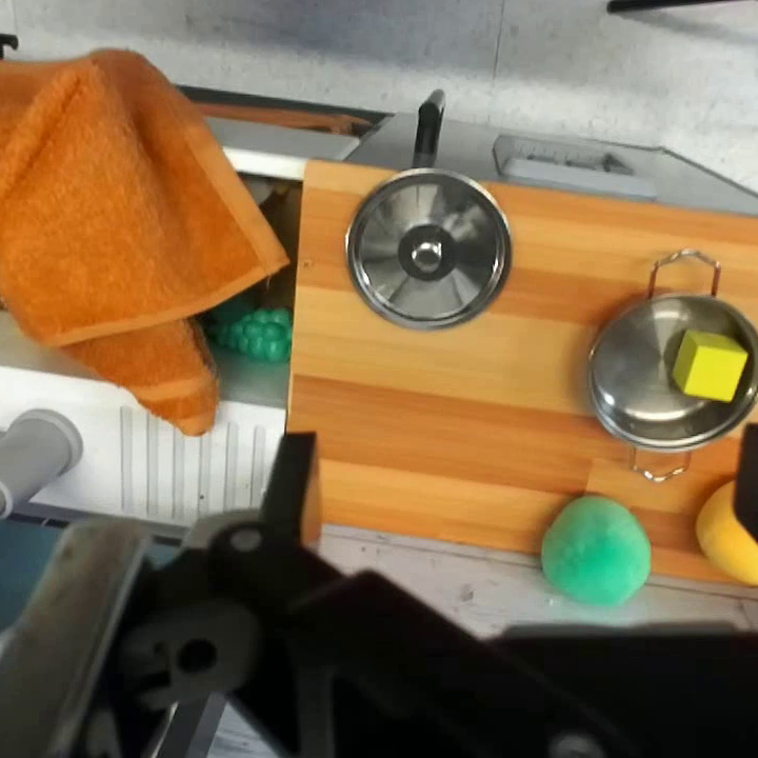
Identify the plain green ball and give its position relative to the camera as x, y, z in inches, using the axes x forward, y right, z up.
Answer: (21.0, 5.0, -4.6)
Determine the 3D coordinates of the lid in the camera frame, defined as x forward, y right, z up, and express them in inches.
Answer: (19.3, 0.4, 3.3)
